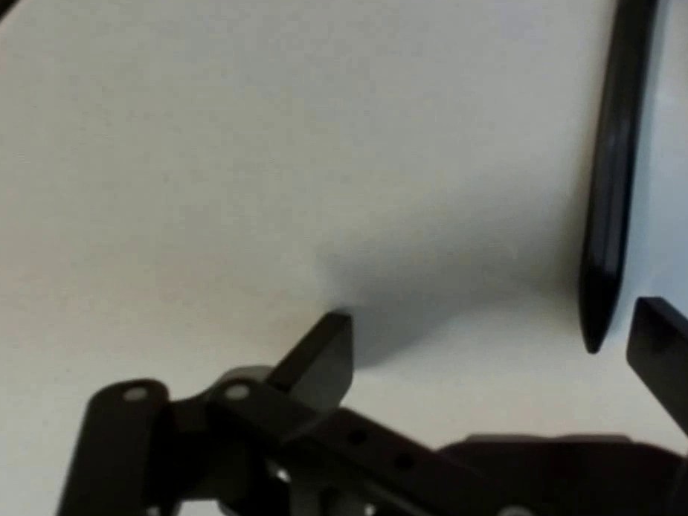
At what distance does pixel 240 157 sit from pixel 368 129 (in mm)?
32

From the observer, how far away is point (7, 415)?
15.0cm

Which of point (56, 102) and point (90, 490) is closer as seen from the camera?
point (90, 490)

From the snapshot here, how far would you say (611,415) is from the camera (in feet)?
0.620

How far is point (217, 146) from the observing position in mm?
130

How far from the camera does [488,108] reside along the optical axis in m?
0.136

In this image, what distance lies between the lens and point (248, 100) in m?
0.127

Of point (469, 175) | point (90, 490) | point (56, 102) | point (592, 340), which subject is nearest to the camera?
point (90, 490)

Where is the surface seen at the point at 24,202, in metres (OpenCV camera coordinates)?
(-0.072, -0.013, 0.129)

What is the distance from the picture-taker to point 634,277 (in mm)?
165

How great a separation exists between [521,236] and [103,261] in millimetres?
110

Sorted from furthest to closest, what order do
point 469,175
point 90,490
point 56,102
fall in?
point 469,175 → point 56,102 → point 90,490

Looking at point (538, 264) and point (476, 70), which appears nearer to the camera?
point (476, 70)

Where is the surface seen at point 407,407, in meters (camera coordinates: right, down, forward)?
(0.020, 0.048, 0.172)

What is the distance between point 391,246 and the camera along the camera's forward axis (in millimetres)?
148

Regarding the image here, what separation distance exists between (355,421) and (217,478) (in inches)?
1.57

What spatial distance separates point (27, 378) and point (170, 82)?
8.6cm

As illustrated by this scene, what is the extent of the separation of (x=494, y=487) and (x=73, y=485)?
6.3cm

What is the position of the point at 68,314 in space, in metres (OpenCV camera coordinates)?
(-0.069, 0.014, 0.141)

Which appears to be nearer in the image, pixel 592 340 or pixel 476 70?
pixel 476 70

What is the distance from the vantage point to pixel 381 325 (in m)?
0.157

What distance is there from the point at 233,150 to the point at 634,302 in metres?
0.131

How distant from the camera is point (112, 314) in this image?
0.143 m
